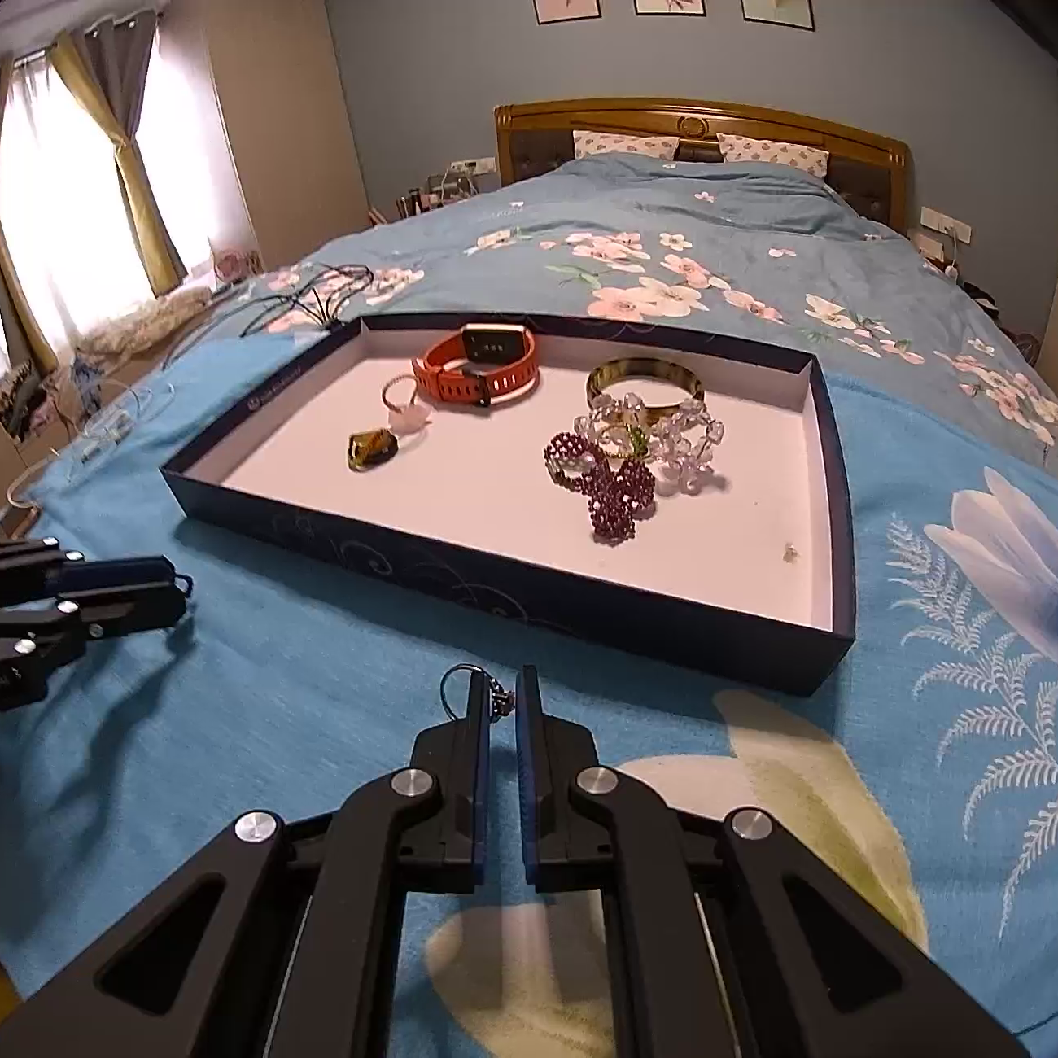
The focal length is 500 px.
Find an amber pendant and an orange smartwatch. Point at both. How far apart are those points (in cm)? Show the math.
Amber pendant: pixel (366, 449), depth ≈ 23.0 cm
Orange smartwatch: pixel (448, 380), depth ≈ 25.0 cm
Gap in the image plane ≈ 5.6 cm
Depth gap = 25.0 - 23.0 = 2.0 cm
Straight-line distance = √(gap in the image plane² + depth gap²) = √(5.6² + 2.0²) = 5.9 cm
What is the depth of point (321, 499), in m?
0.222
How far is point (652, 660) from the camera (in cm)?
14.6
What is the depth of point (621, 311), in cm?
46.1
